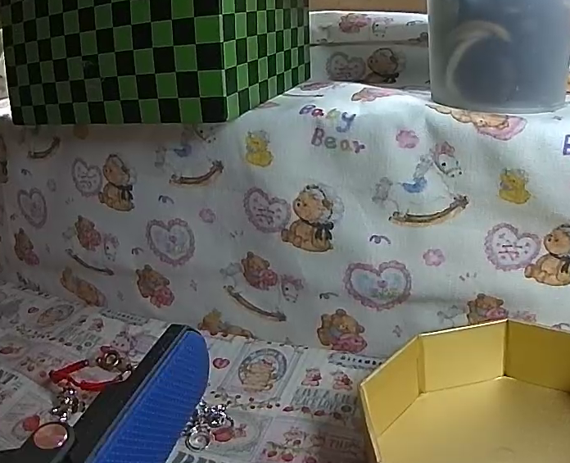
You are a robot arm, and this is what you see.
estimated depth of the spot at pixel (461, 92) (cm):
24
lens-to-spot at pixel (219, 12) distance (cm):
22
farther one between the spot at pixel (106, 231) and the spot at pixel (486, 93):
spot at pixel (106, 231)
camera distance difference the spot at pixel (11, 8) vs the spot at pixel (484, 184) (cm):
4
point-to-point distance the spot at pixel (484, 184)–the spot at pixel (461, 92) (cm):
5
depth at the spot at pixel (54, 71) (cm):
27
